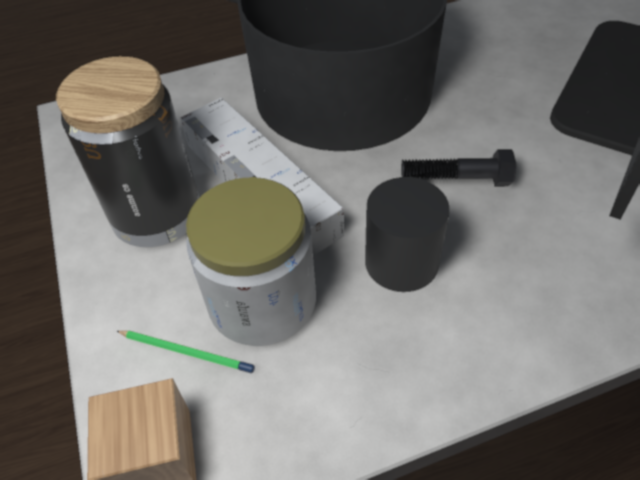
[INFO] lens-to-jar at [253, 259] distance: 39 centimeters
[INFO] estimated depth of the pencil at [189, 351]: 46 centimeters
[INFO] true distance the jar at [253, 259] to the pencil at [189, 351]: 12 centimeters
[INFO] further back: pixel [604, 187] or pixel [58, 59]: pixel [58, 59]
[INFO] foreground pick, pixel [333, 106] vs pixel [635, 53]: pixel [333, 106]
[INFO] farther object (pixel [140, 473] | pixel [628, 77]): pixel [628, 77]
